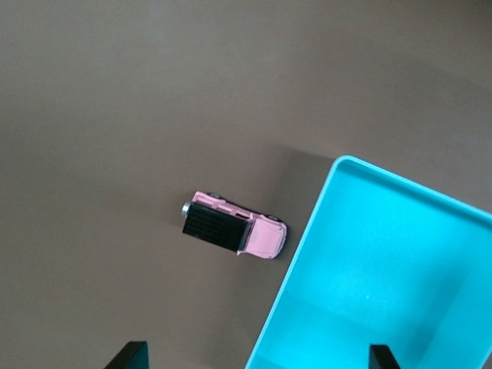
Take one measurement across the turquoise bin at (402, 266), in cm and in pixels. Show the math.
True size ≈ 25.0 cm
Edges: (285, 277), (484, 363)
Apparent size = √((484 − 285)² + (363 − 277)²) = 217 px
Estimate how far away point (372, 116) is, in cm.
46.4
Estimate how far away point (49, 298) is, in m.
0.535
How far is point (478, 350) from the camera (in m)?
0.386
